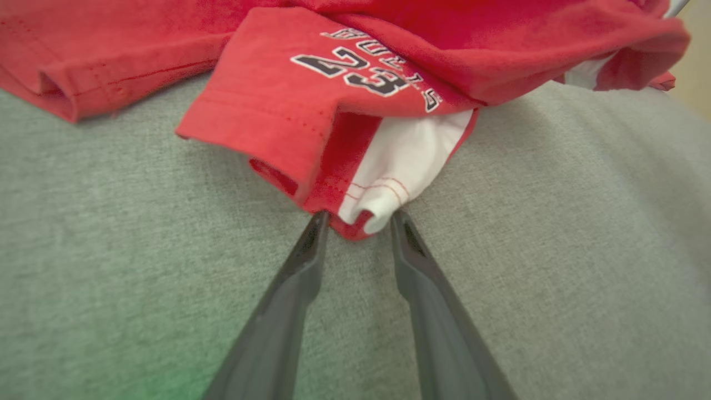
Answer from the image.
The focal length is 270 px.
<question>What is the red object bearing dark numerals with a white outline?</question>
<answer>It is a piece of clothing made of red fabric with some white.</answer>
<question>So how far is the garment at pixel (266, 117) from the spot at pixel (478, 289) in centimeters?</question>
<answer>~9.6 cm</answer>
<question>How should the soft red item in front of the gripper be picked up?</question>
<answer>Pinch an edge gently and lift slowly.</answer>
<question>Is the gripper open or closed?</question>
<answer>The gripper is partly open, with a gap between its two fingers.</answer>
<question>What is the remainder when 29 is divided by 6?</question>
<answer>The remainder is 5.</answer>
